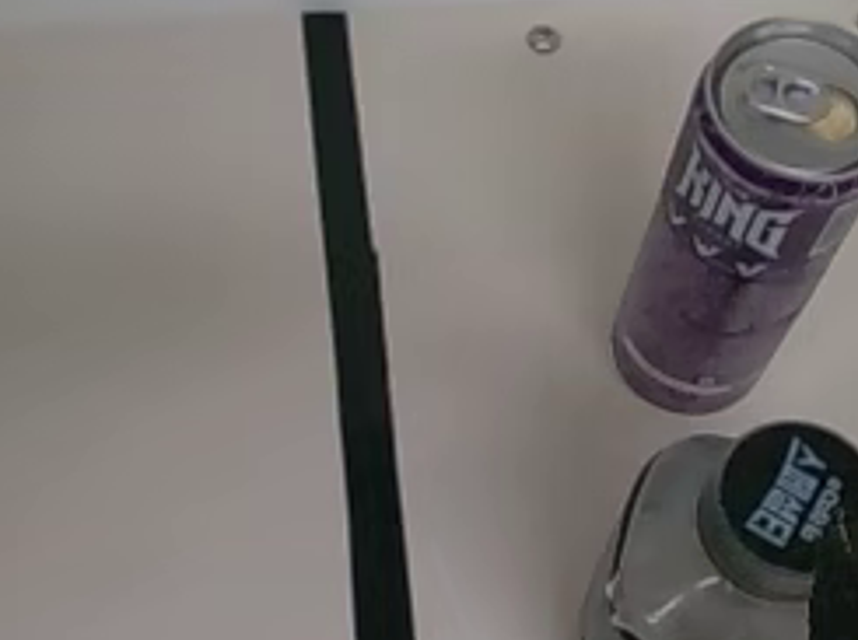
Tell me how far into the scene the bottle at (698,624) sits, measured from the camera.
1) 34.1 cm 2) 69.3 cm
1) 34.1 cm
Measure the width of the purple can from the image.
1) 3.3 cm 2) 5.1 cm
2) 5.1 cm
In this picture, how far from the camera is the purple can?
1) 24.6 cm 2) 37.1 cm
2) 37.1 cm
